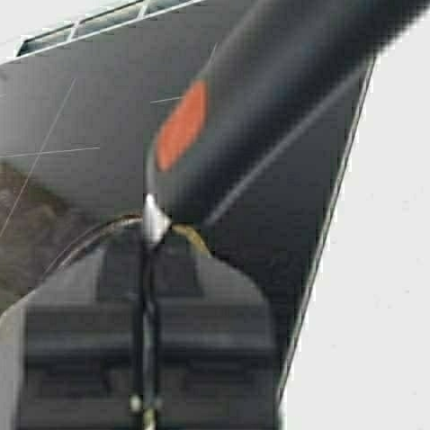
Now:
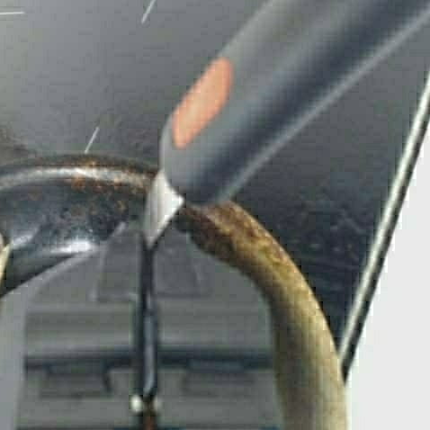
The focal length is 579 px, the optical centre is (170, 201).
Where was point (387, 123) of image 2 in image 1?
[309, 205]
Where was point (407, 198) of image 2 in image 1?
[318, 247]
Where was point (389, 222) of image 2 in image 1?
[311, 261]
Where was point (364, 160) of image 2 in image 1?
[298, 227]
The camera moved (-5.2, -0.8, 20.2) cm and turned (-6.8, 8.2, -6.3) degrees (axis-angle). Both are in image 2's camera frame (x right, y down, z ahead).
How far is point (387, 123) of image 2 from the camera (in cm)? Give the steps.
In image 1: (309, 205)
Lens distortion: small
Corrected for the turn = (309, 205) rotated by (6.8, -8.2, 6.3) degrees = (227, 147)
Parallax in x = 227 − 387 = -160 px
Pixels from centre = 227 − 170 = 57 px
Depth = (focal length × move right − pixels from centre × move ahead) / parallax = (579 × (-5.2) − 57 × 20.2) / (-160) = (-3010.8 − 1151.4) / (-160) = -4162.2 / (-160) = 26.0 cm
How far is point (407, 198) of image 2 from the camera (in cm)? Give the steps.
In image 1: (318, 247)
Lens distortion: small
Corrected for the turn = (318, 247) rotated by (6.8, -8.2, 6.3) degrees = (230, 189)
Parallax in x = 230 − 407 = -177 px
Pixels from centre = 230 − 170 = 60 px
Depth = (focal length × move right − pixels from centre × move ahead) / parallax = (579 × (-5.2) − 60 × 20.2) / (-177) = (-3010.8 − 1212) / (-177) = -4222.8 / (-177) = 23.9 cm
